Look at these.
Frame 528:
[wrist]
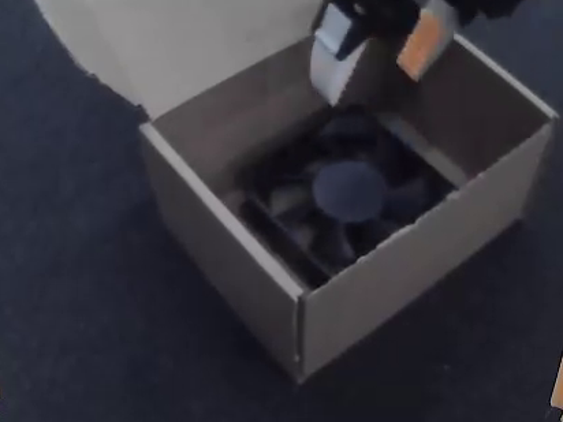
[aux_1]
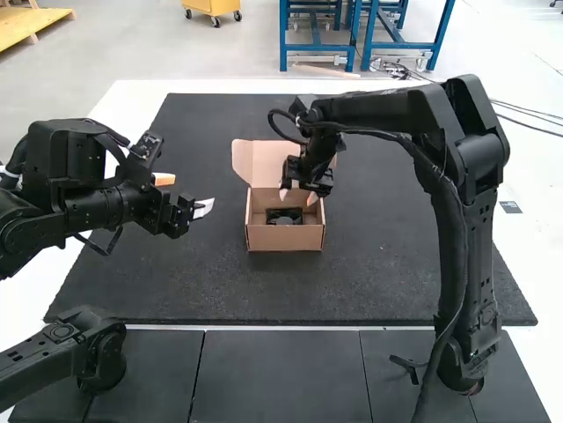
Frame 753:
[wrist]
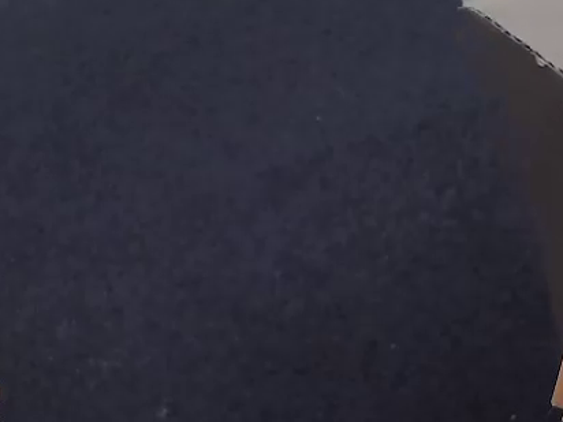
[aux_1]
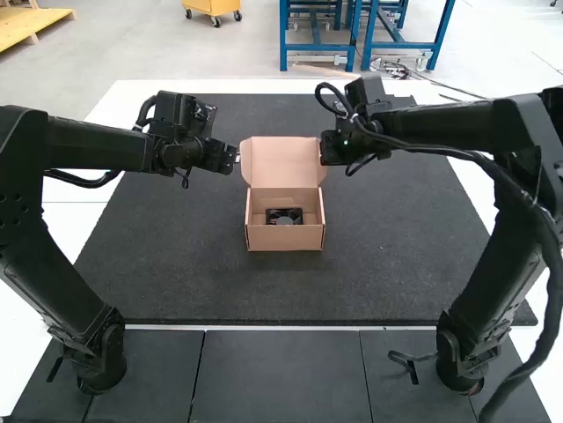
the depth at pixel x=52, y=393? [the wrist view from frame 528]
37.4 cm
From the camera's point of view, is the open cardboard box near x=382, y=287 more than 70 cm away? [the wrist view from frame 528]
nope
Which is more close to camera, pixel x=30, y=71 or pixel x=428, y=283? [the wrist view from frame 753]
pixel x=428, y=283
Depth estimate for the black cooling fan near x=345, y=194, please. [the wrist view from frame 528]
41.1 cm
